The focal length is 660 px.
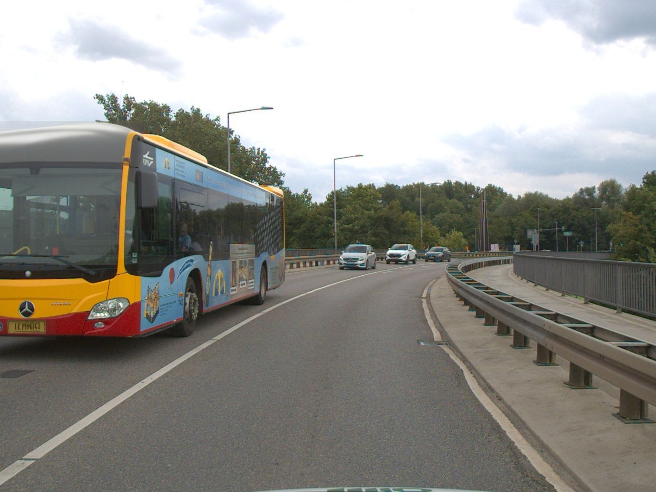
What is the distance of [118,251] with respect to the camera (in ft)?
30.1

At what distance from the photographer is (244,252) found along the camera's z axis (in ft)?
47.5

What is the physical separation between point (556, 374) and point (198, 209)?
11.1m

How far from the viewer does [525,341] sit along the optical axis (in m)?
9.36

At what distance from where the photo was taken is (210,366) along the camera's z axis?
26.7ft

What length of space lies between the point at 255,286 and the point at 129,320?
6787 millimetres

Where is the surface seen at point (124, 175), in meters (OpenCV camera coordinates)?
(-2.80, -0.93, 9.18)

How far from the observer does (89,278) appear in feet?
29.3

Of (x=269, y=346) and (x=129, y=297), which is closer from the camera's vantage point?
(x=129, y=297)

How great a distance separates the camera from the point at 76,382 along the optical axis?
7106mm

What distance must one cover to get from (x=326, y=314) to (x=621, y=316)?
6.07 m

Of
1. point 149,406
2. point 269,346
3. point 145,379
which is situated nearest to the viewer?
point 149,406

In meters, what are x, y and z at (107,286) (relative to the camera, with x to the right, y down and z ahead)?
(-2.95, 0.51, 8.93)

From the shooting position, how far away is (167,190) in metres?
9.25

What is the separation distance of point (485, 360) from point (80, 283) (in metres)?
5.42

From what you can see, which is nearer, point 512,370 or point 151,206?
point 512,370

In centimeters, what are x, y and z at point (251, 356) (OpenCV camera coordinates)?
(-103, 142, 898)

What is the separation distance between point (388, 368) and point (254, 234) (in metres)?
8.95

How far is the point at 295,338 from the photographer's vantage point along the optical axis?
10860mm

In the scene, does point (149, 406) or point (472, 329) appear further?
point (472, 329)

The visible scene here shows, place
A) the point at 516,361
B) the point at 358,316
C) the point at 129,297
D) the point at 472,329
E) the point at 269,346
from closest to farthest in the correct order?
the point at 516,361 < the point at 129,297 < the point at 269,346 < the point at 472,329 < the point at 358,316

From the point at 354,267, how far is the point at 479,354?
3261 centimetres

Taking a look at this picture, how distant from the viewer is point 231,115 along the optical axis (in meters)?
37.7
